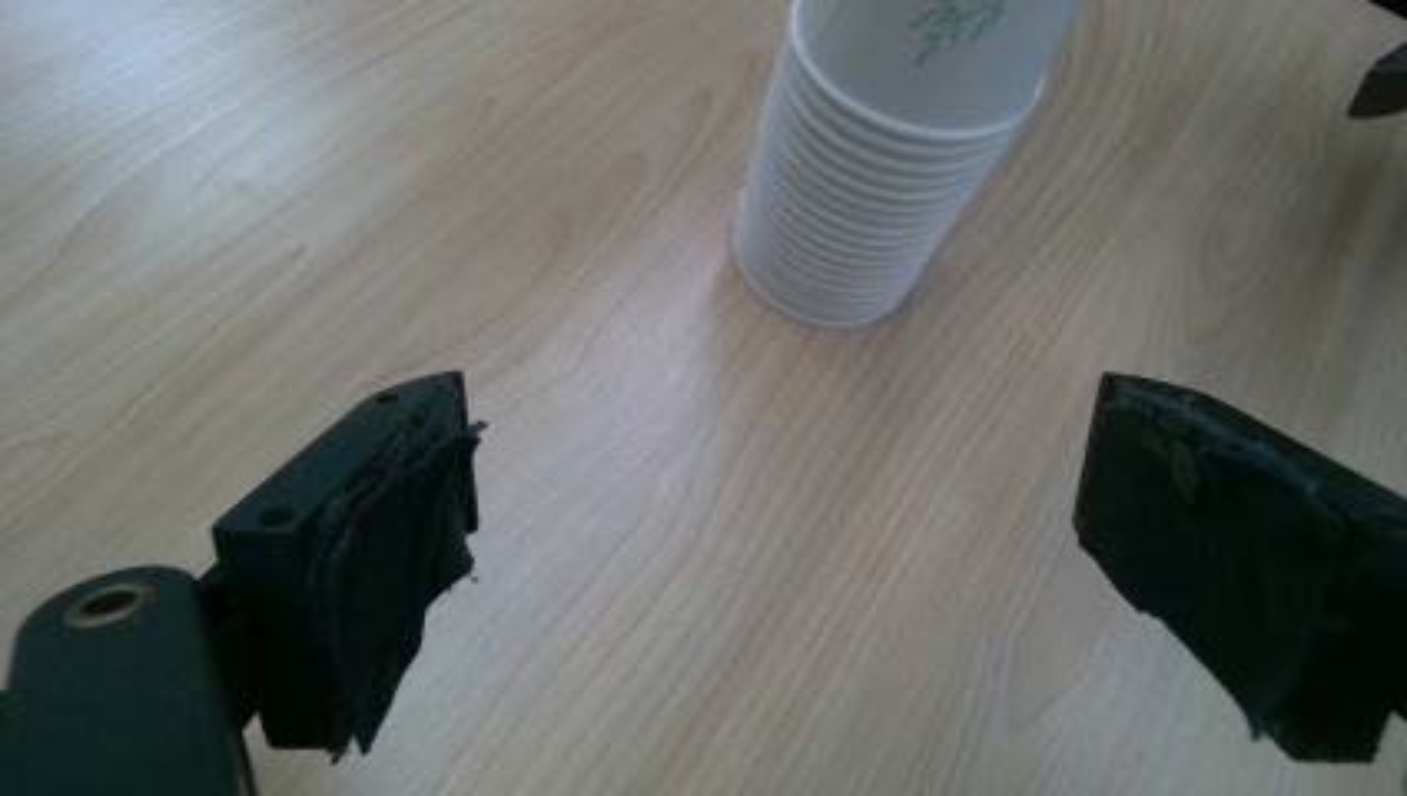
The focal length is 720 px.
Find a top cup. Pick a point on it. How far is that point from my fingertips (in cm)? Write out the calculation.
Where the fingertips would meet: at (767, 411), depth ~ 11.2 cm
Top cup: at (940, 61), depth ~ 16.8 cm
Ahead = object depth - fingertip depth = 16.8 - 11.2 = 5.6 cm
Right of the fingertips ~ 4.6 cm
Down from the fingertips ~ -8.1 cm
Straight-line distance = sqrt(ahead**2 + right**2 + down**2) = sqrt(5.6**2 + 4.6**2 + (-8.1)**2) = 10.9 cm
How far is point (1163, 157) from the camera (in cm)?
33.2
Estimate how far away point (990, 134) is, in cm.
18.9
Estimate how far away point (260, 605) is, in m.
0.064
